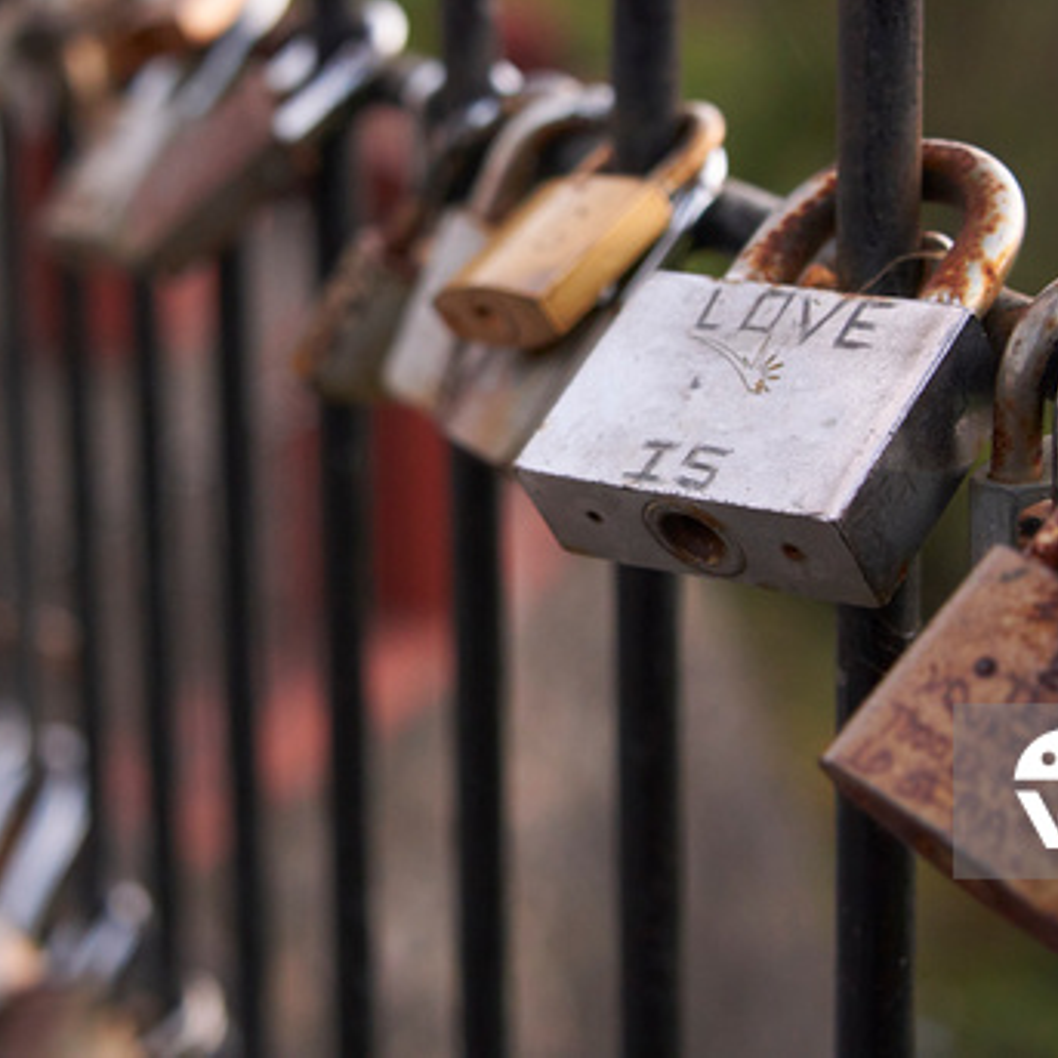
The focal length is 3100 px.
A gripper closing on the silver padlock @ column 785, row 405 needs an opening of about 43mm.
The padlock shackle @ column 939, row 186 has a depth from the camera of 393mm.
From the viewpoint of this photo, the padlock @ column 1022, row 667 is 335mm away.
